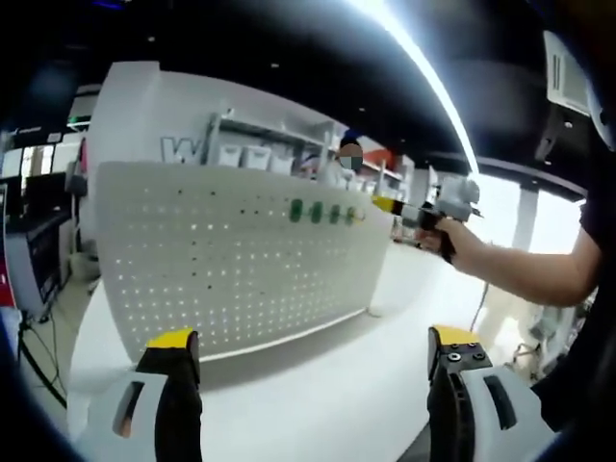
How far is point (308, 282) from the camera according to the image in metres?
0.44

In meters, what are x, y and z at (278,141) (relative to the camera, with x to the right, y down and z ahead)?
(-0.485, -1.384, 2.781)

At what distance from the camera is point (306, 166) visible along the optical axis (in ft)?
10.14

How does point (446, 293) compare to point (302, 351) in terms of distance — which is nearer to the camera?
point (302, 351)

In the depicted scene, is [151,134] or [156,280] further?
[151,134]

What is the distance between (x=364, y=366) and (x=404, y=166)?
16.368 ft

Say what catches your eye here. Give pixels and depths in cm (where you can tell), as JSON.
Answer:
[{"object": "long bright light strip", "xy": [428, 74]}, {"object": "white tabletop", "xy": [327, 385], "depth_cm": 33.0}, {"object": "white perforated mounting plate", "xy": [231, 260], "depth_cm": 31.7}]

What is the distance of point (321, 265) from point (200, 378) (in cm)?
36.0

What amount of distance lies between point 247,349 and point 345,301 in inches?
11.79

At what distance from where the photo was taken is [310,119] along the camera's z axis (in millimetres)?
3014

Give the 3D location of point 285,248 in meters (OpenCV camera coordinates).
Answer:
(-0.049, 0.025, 0.379)

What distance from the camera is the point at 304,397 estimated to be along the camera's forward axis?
29.5 cm

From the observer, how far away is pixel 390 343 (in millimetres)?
483

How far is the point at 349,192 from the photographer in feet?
1.47

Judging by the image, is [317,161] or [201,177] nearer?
[201,177]

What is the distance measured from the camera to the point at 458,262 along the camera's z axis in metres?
0.27

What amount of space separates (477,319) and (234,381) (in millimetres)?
905

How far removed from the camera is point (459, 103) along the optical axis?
1929 millimetres
